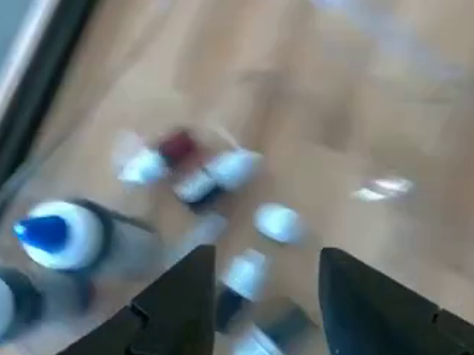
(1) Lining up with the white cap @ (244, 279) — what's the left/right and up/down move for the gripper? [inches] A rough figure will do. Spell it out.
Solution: Zero inches left; three inches down.
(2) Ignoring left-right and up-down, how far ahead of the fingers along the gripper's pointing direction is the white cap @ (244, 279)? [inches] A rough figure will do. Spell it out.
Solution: Five inches.
